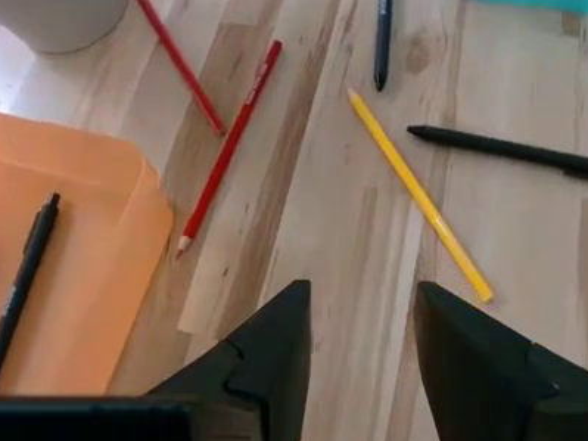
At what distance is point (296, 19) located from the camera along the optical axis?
36.3cm

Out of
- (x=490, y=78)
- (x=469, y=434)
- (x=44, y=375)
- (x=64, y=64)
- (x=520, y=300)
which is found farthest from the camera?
(x=64, y=64)

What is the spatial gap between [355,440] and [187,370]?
221 mm

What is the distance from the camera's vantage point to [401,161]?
1.008ft

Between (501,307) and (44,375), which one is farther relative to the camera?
(44,375)

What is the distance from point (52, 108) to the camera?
0.36 meters

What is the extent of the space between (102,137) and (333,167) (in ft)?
0.46

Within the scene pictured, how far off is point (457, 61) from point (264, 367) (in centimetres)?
32.1

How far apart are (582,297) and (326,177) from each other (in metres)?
0.17

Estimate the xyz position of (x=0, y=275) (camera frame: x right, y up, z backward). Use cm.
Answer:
(-18.9, -3.5, -32.0)

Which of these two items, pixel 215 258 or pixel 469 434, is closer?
pixel 469 434

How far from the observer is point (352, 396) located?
26.6 centimetres

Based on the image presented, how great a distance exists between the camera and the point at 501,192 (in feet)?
0.96

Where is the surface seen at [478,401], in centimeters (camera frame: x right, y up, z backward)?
(2.8, -2.8, -7.1)

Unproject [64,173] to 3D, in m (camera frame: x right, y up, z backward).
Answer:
(-0.157, 0.032, -0.337)

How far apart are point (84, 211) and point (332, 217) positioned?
6.53 inches

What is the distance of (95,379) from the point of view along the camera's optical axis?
280 mm

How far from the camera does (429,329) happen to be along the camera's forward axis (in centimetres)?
9.2

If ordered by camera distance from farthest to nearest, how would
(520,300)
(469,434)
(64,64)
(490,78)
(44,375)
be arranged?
(64,64) → (490,78) → (44,375) → (520,300) → (469,434)

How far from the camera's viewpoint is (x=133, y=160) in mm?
280

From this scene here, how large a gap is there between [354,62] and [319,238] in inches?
5.32

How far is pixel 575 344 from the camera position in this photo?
0.26 meters

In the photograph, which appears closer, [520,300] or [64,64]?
[520,300]
